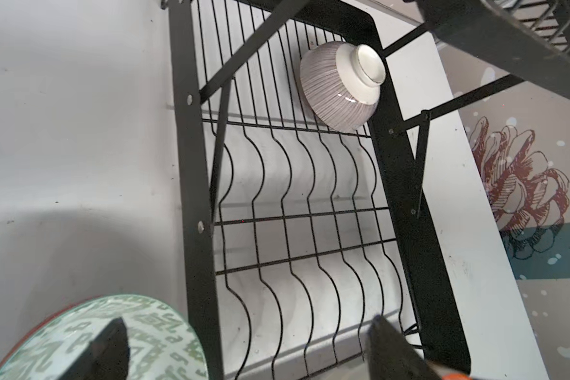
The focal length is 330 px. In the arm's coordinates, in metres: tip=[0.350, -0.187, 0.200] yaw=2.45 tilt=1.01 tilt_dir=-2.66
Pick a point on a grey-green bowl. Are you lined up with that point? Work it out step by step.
Grey-green bowl: pixel (165, 365)
Where the gripper would land if lowered straight down: (105, 317)
Error right in the picture ~ 0.032 m
Error up in the picture ~ -0.025 m
Picture right, in the arm's axes = (cos(yaw), sin(yaw)) = (cos(2.45), sin(2.45)) = (-0.770, 0.638)
Picture up, in the arm's axes = (-sin(yaw), cos(yaw)) = (-0.638, -0.770)
Move = error right * picture right + error up * picture up = 0.032 * (-0.770, 0.638) + (-0.025) * (-0.638, -0.770) = (-0.009, 0.040) m
Goal = tip + move = (0.350, -0.187) + (-0.009, 0.040) = (0.341, -0.147) m
Distance to move = sqrt((-0.009)**2 + 0.040**2) = 0.041 m
Lined up (within 0.02 m)? 0.041 >= 0.02, so no
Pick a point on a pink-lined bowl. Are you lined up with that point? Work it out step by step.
Pink-lined bowl: pixel (341, 86)
Where the gripper would land if lowered straight down: (105, 317)
Error right in the picture ~ 0.200 m
Error up in the picture ~ 0.215 m
Picture right, in the arm's axes = (cos(yaw), sin(yaw)) = (cos(2.45), sin(2.45)) = (-0.770, 0.638)
Picture up, in the arm's axes = (-sin(yaw), cos(yaw)) = (-0.638, -0.770)
Move = error right * picture right + error up * picture up = 0.200 * (-0.770, 0.638) + 0.215 * (-0.638, -0.770) = (-0.291, -0.038) m
Goal = tip + move = (0.350, -0.187) + (-0.291, -0.038) = (0.059, -0.225) m
Distance to move = sqrt((-0.291)**2 + (-0.038)**2) = 0.293 m
Lined up (within 0.02 m)? 0.293 >= 0.02, so no
